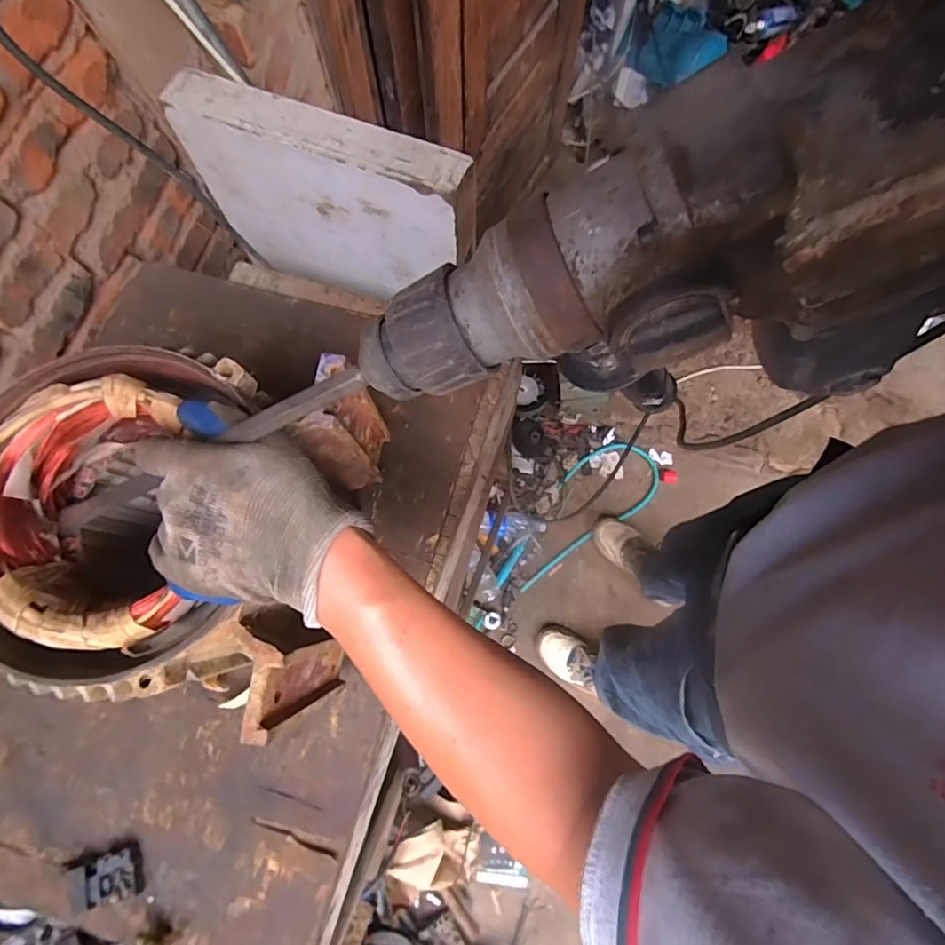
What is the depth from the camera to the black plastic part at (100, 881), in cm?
47.6
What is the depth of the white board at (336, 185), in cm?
66.9
